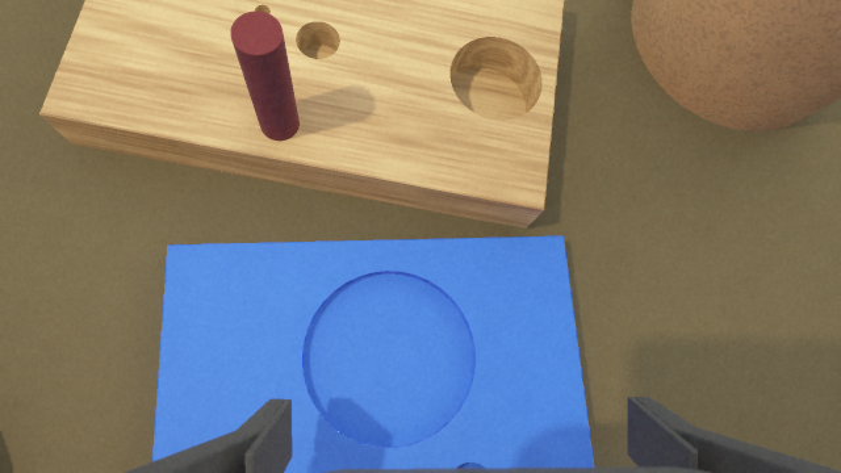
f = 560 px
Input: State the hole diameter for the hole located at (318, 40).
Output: 0.015 m
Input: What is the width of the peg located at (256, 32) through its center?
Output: 0.012 m
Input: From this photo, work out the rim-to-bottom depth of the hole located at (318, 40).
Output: 0.013 m
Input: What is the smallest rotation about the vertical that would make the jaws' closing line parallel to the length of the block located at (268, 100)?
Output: 9 degrees
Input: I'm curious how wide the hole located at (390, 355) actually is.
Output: 0.054 m
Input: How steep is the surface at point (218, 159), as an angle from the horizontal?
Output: 90 degrees
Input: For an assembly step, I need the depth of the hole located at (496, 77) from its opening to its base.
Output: 0.019 m
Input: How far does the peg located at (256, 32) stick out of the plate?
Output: 0.047 m
